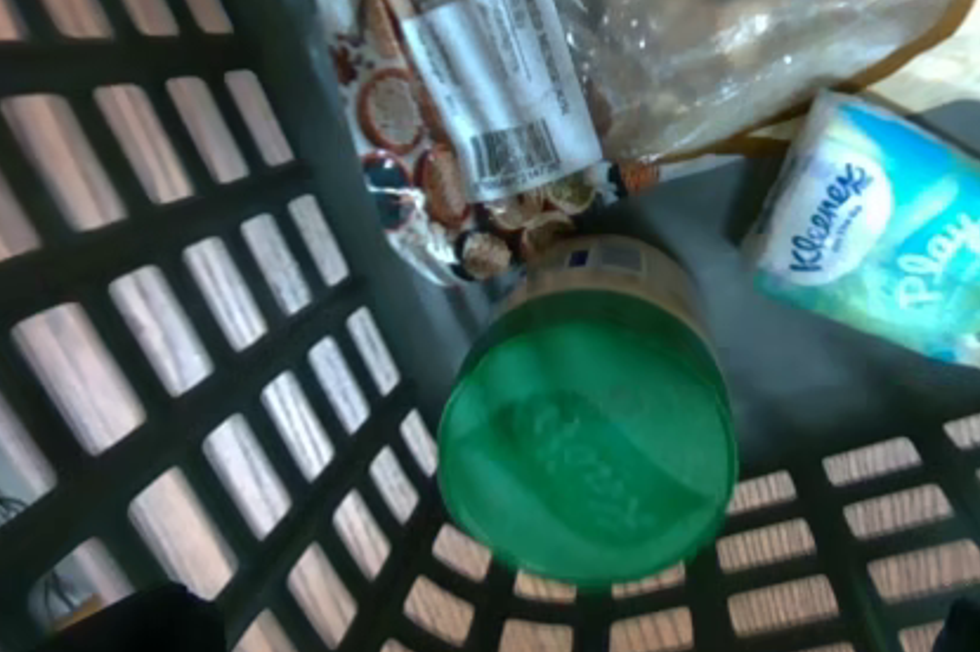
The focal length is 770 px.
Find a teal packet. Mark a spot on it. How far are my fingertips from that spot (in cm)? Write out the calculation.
Where the fingertips would meet: pixel (559, 630), depth ~ 9.5 cm
Teal packet: pixel (907, 242), depth ~ 19.6 cm
Forward = object depth - fingertip depth = 19.6 - 9.5 = 10.1 cm
Right of the fingertips ~ 8.8 cm
Down from the fingertips ~ -6.4 cm
Distance = sqrt(forward**2 + right**2 + down**2) = sqrt(10.1**2 + 8.8**2 + (-6.4)**2) = 14.8 cm
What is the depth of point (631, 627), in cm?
20.5
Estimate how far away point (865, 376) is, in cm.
23.8
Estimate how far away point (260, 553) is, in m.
0.161
